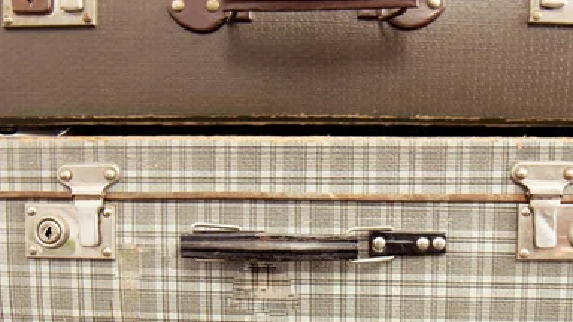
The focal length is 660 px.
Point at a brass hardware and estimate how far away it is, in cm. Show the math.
Location: (75, 216)
Edge pixels: (45, 258), (112, 164)
Size in pixels = √((112 − 45)² + (258 − 164)²) = 115 px
Physical size ≈ 9.0 cm
Distance from the camera = focal length × physical size / size in pixels = 660 × 9.0 / 115 = 51.7 cm
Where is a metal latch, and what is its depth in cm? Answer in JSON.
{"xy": [558, 218], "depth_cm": 49.8}
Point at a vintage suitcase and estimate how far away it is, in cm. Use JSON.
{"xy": [330, 237], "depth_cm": 49.6}
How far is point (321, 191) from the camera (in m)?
0.504
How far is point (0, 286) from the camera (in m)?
0.526
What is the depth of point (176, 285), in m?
0.517
